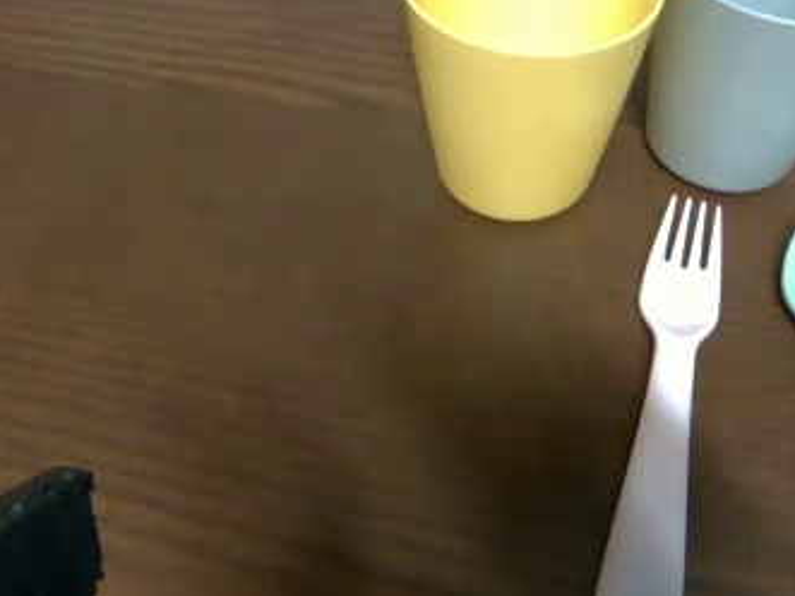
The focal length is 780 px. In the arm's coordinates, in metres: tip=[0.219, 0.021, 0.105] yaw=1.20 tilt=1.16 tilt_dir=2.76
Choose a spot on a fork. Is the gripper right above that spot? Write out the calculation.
Fork: pixel (661, 440)
Going straight down, the gripper lands: below the image
Error right in the image ≈ 0.060 m
Error up in the image ≈ 0.063 m
Image right, in the arm's axes = (cos(yaw), sin(yaw)) = (cos(1.20), sin(1.20)) = (0.362, 0.932)
Image up, in the arm's axes = (-sin(yaw), cos(yaw)) = (-0.932, 0.362)
Move = error right · image right + error up · image up = 0.060 · (0.362, 0.932) + 0.063 · (-0.932, 0.362) = (-0.037, 0.079) m
Goal = tip + move = (0.219, 0.021) + (-0.037, 0.079) = (0.182, 0.100) m
Length of the move = √((-0.037)² + 0.079²) = 0.087 m
Lined up (within 0.02 m)? 0.087 ≥ 0.02, so no
